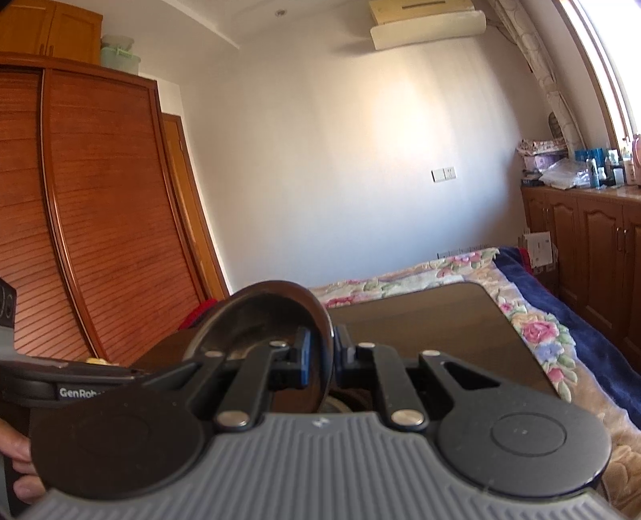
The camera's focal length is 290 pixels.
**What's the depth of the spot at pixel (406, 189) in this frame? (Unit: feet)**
6.6 ft

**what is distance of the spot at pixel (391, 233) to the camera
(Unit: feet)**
6.9 ft

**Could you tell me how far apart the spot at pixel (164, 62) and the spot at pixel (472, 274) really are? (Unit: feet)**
8.8 ft

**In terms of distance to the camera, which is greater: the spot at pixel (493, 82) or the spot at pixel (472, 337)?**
The spot at pixel (493, 82)

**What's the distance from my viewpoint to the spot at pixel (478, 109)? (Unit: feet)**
5.6 ft

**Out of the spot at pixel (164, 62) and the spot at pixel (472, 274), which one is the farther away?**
The spot at pixel (164, 62)

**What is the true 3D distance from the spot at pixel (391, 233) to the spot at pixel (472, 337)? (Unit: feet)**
6.2 ft

